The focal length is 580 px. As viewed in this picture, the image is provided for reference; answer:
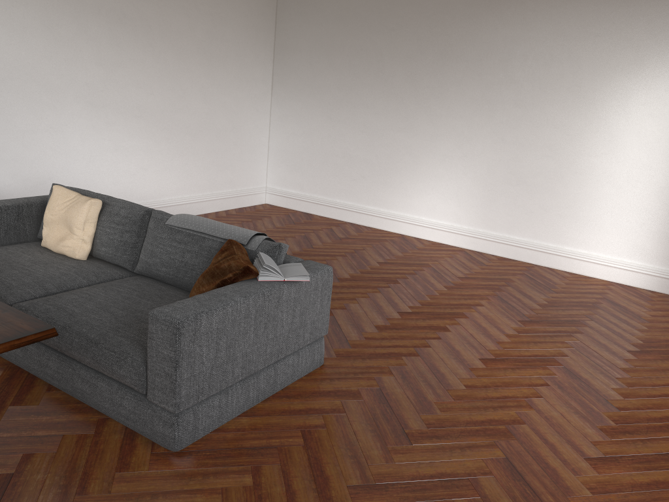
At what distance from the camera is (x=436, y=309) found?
479 centimetres

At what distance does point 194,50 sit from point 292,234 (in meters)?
2.41

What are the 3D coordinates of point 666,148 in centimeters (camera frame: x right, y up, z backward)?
(322, 112, -563)

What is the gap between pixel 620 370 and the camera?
3.96 m

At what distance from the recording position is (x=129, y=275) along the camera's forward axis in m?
3.87

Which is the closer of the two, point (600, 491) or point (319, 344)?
point (600, 491)

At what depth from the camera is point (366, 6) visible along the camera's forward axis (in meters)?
7.02

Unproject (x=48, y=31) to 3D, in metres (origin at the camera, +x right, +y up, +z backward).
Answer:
(-2.60, 2.10, -5.25)

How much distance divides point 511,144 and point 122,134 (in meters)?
4.22

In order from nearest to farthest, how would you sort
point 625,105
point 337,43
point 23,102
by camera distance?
point 23,102 < point 625,105 < point 337,43

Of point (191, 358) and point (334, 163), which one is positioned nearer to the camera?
point (191, 358)

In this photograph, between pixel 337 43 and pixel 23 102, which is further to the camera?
pixel 337 43

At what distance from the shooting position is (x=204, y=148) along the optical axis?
7194mm

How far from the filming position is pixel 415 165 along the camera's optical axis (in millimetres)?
7077

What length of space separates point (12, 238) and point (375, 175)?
4.36m

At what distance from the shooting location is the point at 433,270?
5.89 m

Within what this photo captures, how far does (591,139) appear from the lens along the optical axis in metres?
5.96

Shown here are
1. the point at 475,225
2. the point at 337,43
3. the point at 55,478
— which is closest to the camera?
the point at 55,478

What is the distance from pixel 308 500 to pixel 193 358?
31.1 inches

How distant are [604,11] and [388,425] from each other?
4.87m

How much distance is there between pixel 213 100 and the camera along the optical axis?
281 inches

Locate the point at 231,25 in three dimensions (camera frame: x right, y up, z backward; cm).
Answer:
(-126, 292, -711)

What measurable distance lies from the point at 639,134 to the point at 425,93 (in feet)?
7.71
